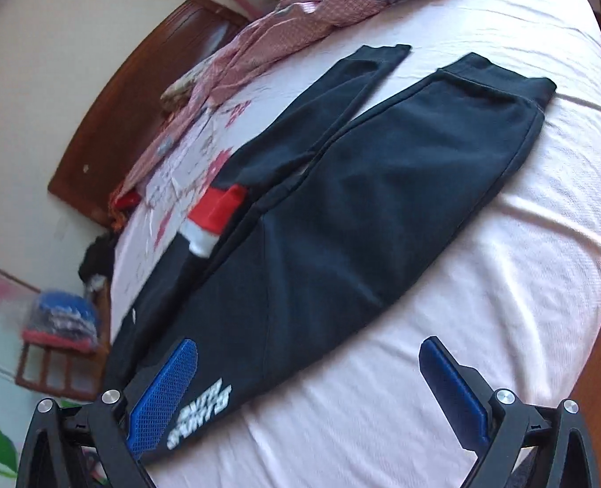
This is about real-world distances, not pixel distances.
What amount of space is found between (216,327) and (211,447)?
136 mm

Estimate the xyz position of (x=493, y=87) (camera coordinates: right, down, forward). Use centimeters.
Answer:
(17.2, -14.8, 17.2)

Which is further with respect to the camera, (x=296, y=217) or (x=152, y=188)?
(x=152, y=188)

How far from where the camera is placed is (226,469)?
191 millimetres

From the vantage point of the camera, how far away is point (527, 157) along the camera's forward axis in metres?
0.143

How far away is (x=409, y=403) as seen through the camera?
13.6 cm

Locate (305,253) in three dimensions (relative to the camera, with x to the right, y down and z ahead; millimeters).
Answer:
(5, 8, 235)

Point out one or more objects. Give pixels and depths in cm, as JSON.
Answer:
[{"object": "bed", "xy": [530, 292], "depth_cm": 11.7}]

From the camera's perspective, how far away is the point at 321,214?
0.789 feet

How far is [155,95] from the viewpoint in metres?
1.457

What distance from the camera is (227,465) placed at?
19.3cm

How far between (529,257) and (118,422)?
0.690 feet

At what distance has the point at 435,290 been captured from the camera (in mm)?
158

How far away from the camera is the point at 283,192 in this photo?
0.944 ft

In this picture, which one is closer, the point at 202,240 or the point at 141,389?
the point at 141,389

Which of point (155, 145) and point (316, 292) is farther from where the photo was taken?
point (155, 145)

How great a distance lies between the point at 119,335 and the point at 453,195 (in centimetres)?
68.1

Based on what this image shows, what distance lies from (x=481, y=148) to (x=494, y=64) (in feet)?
0.460
